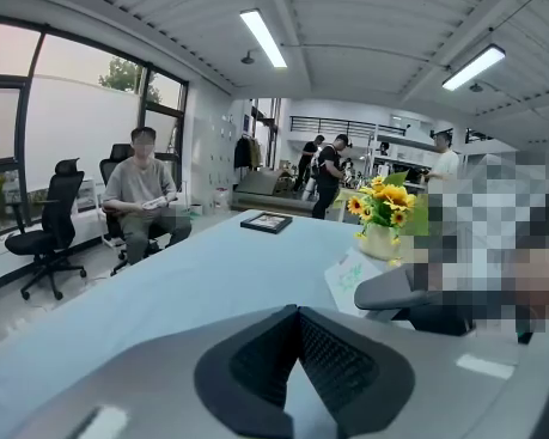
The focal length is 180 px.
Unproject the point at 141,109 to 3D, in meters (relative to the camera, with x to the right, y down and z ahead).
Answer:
(-2.093, -1.680, 2.228)

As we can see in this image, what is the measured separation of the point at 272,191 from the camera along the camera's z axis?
14.078 feet

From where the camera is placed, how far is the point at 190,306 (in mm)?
210

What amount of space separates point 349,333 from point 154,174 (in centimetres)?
176.3

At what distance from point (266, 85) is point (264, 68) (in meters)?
0.746

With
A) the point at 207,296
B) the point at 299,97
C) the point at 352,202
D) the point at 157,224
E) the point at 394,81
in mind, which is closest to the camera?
the point at 207,296

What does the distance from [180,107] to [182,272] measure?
387.0 cm

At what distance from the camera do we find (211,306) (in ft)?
0.705

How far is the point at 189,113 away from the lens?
3.021m

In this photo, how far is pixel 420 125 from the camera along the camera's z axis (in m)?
3.856

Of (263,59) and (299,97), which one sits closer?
(263,59)

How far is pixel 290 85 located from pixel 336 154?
2494 mm

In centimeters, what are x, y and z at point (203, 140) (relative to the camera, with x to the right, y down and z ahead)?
(-130.6, -143.2, 306.9)

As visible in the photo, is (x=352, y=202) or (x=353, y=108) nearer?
(x=352, y=202)

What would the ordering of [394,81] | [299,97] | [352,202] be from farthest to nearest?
[299,97] > [394,81] > [352,202]

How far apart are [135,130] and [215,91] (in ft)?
9.936

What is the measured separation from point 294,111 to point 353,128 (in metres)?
1.847

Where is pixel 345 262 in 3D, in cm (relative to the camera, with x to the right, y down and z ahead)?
(10.6, 6.6, 25.6)

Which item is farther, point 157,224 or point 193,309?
point 157,224

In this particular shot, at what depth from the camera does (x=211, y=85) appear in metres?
3.174

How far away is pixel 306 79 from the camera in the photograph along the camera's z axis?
2.774m

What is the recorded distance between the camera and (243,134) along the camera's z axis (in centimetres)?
477.5

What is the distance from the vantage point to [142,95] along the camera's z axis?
2154mm
